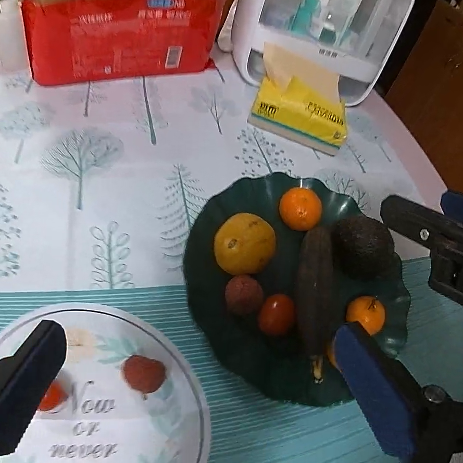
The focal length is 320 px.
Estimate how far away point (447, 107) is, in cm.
132.4
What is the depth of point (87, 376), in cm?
22.4
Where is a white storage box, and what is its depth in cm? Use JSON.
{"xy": [324, 11], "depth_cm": 40.3}
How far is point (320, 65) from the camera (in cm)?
41.1
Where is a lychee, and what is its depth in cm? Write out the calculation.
Location: (243, 295)
Opposite edges: (244, 275), (244, 316)
Size in the image = 316 - 275 = 41 px
True size ≈ 3.4 cm
Distance from the camera = focal length * true size / size in the image = 320 * 3.4 / 41 = 26.5 cm
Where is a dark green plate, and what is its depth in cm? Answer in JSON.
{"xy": [201, 276], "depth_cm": 26.5}
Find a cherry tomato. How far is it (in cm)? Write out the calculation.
Location: (277, 314)
Opposite edges: (258, 315), (295, 315)
Size in the image = 295 - 258 = 37 px
True size ≈ 3.0 cm
Distance from the camera = focal length * true size / size in the image = 320 * 3.0 / 37 = 25.9 cm
